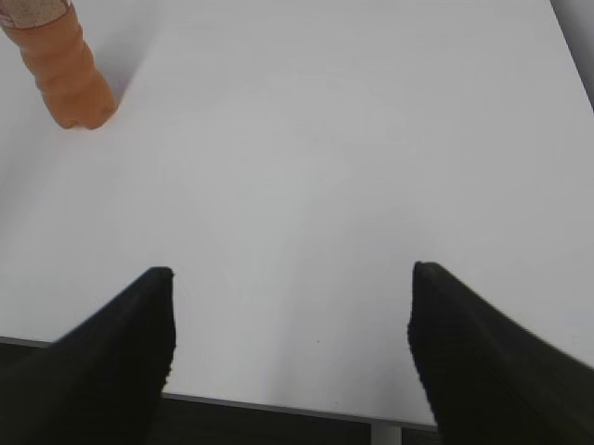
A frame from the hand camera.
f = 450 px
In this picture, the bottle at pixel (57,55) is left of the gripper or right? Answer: left
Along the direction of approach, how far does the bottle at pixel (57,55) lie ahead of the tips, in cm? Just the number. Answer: 31.9
